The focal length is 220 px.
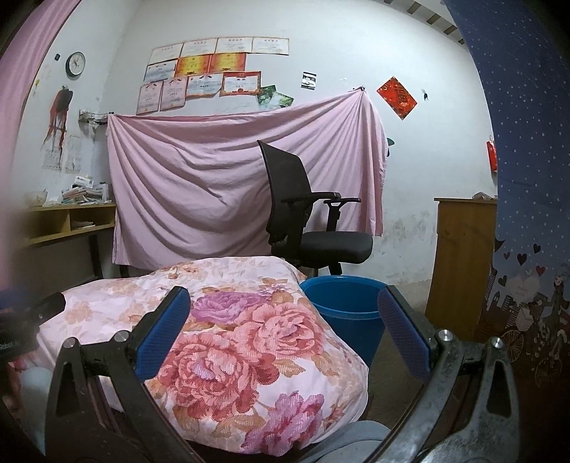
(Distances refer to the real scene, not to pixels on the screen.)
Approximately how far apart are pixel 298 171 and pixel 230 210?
0.46 meters

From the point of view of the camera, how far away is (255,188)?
4.295ft

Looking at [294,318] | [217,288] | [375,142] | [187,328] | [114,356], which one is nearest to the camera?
[114,356]

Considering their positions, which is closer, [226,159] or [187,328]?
[187,328]

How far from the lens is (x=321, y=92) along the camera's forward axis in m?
1.34

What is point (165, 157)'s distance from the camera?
3.917ft

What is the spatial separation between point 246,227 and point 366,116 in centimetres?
111.7

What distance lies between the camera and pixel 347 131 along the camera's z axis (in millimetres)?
1365

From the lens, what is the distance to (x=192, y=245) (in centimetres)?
126.7

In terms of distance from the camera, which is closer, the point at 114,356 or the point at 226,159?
the point at 114,356

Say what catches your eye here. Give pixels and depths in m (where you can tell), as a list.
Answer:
- black mesh-backed office chair (303,214)
- bucket (344,303): 0.633 m
- quilt (228,335): 0.259 m
- wooden cabinet (463,256): 0.613 m

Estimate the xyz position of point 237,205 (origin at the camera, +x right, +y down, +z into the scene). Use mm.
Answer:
(-263, -129, 1287)

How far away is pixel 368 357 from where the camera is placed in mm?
449

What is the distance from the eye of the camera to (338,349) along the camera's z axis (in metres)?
0.27

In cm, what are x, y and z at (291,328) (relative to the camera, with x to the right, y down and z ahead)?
(1.5, 14.2, 28.2)

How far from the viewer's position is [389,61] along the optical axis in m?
1.37

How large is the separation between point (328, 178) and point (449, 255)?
900mm

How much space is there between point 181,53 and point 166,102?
476 mm
